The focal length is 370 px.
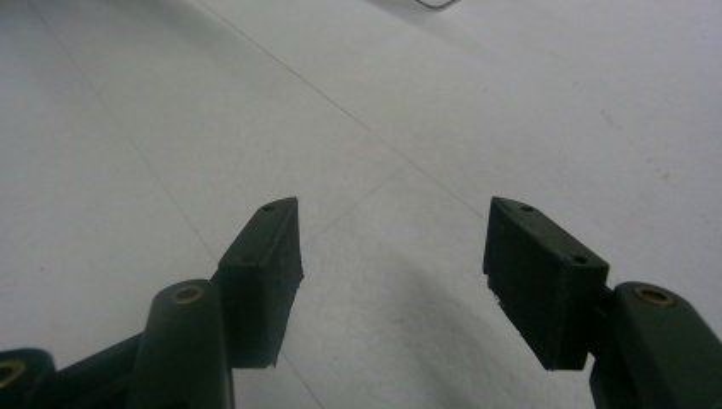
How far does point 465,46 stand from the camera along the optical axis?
21.2 cm

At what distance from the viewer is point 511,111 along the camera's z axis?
0.184m

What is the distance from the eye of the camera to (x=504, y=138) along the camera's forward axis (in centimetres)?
17.5

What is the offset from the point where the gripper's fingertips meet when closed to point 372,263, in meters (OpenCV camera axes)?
(-0.004, 0.017, 0.036)

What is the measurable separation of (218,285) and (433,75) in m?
0.171

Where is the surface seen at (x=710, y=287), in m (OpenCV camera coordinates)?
(0.126, 0.030, 0.132)

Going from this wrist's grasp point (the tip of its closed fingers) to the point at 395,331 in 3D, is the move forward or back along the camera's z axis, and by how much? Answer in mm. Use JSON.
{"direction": "forward", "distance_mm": 21}

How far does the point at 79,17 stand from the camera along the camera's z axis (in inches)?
10.38

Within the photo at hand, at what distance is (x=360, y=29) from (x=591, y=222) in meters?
0.168

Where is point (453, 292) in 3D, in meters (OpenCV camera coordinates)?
(0.035, 0.033, 0.139)

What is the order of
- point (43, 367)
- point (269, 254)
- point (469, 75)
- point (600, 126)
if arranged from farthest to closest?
point (469, 75) → point (600, 126) → point (269, 254) → point (43, 367)

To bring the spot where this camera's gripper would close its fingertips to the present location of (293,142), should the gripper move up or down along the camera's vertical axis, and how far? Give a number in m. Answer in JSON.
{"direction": "up", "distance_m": 0.037}

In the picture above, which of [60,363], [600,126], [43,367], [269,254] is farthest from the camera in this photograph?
[600,126]

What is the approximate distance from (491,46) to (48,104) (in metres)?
0.258

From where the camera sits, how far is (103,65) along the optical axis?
0.753 feet

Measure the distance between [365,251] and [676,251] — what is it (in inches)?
4.70

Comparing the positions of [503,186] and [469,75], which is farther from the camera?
[469,75]

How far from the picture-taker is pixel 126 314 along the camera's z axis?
0.476 ft

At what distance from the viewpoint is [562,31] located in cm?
21.3

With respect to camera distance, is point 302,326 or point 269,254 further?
point 302,326

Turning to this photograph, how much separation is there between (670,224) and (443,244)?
90mm

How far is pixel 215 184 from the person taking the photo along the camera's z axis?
175 millimetres

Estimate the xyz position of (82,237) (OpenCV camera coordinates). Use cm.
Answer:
(-12.5, 1.5, 16.5)

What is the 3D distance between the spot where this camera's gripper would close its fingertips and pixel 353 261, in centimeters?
4.2

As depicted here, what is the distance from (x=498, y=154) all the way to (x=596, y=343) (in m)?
0.116

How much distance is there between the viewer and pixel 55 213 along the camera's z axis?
6.81 inches

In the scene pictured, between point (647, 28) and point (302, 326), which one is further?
point (647, 28)
